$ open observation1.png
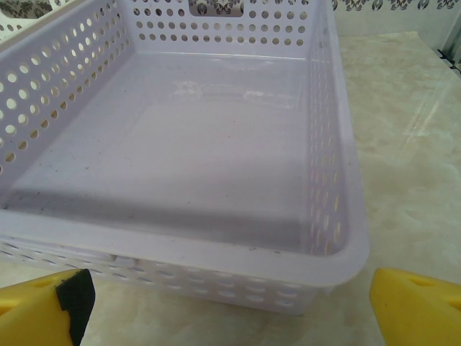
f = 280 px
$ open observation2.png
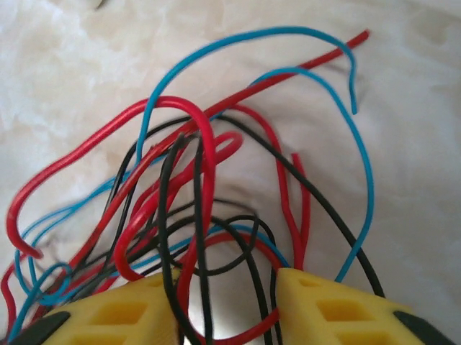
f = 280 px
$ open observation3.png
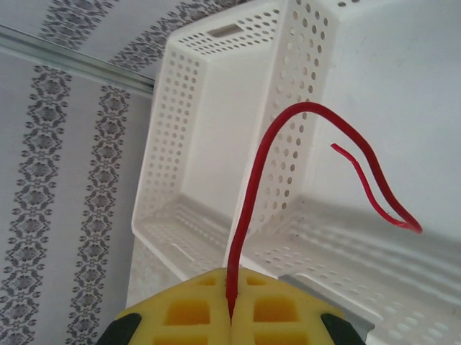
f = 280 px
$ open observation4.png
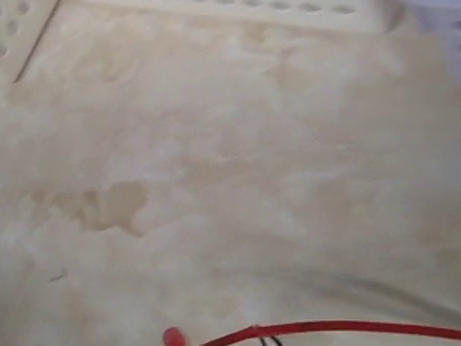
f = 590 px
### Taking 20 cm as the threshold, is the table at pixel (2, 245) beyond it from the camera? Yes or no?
Yes

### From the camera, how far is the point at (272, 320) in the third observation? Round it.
7 cm

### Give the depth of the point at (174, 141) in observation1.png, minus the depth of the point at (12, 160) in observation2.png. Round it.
11 cm

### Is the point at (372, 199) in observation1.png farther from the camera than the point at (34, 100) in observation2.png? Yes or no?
Yes

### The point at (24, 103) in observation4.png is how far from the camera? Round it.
34 cm

